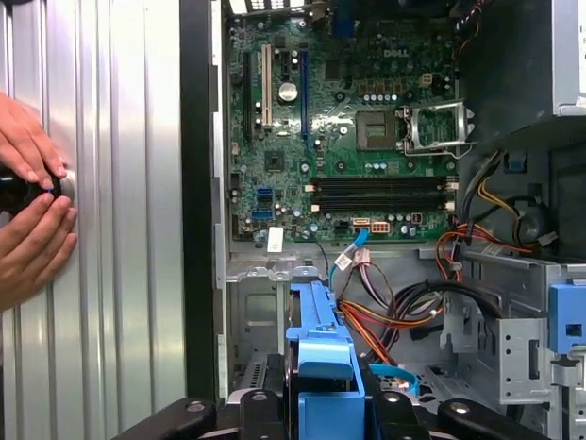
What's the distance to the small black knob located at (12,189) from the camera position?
14.7 inches

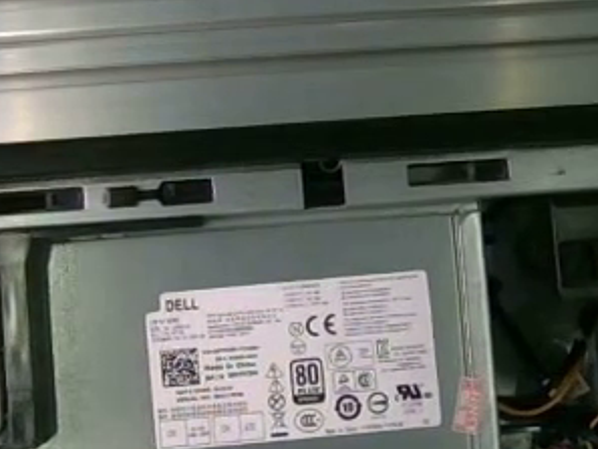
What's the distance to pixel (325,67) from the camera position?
15.3 inches

